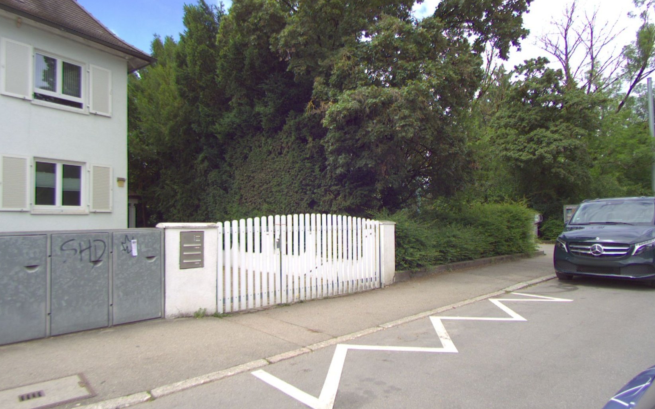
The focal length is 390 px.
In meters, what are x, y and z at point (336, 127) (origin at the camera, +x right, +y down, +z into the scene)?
(0.21, -1.90, 10.11)

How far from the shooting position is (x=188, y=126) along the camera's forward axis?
53.3 feet

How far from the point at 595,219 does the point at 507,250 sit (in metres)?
3.80

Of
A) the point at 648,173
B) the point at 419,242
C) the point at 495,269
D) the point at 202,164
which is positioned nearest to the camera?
the point at 419,242

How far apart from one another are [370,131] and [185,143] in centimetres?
1097

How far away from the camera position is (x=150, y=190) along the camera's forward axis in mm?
18192

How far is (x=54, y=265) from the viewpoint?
14.7 ft

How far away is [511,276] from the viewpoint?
9.07 metres

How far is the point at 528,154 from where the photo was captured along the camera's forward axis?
19.7 m

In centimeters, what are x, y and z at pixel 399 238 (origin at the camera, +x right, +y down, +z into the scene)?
(159, 73, 891)

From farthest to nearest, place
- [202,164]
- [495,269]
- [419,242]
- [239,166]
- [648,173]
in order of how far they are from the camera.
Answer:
[648,173] > [202,164] > [239,166] > [495,269] > [419,242]

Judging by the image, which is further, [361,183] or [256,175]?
[256,175]

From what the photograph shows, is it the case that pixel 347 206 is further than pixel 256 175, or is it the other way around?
pixel 256 175

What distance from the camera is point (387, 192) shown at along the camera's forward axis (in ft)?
46.6

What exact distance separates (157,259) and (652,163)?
28899mm

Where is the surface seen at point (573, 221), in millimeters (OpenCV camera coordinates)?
(5697, 377, 9492)

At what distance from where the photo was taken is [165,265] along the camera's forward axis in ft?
17.8

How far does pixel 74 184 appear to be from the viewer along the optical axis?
1129 centimetres

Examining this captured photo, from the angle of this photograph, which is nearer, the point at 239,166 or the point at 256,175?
the point at 256,175

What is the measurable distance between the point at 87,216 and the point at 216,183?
487cm

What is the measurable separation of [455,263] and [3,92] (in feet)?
40.5

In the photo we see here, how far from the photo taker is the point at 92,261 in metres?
4.79

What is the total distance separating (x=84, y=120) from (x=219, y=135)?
410 cm
